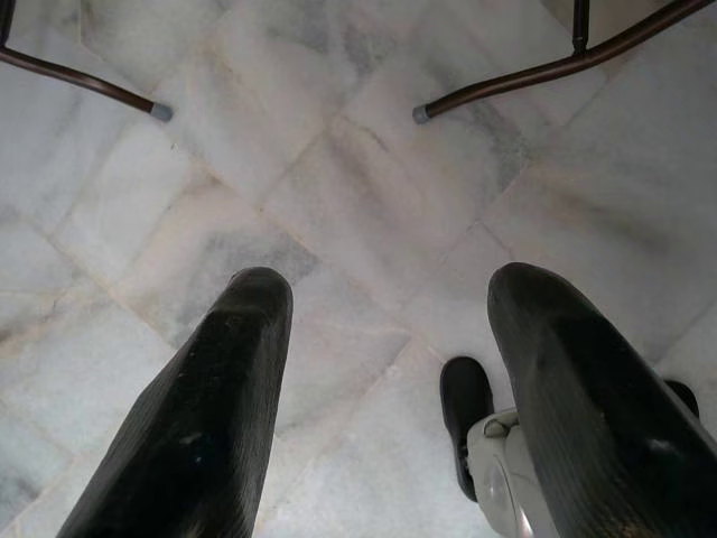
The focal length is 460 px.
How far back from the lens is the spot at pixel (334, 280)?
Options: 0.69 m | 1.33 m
0.69 m
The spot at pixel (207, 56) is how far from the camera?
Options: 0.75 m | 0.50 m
0.75 m
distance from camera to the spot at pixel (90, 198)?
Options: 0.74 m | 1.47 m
0.74 m
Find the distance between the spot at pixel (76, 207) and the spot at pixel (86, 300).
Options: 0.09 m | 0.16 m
0.16 m
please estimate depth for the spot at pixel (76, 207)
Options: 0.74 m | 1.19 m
0.74 m
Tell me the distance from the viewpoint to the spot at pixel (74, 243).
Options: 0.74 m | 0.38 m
0.74 m
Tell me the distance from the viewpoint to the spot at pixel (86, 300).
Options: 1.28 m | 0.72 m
0.72 m
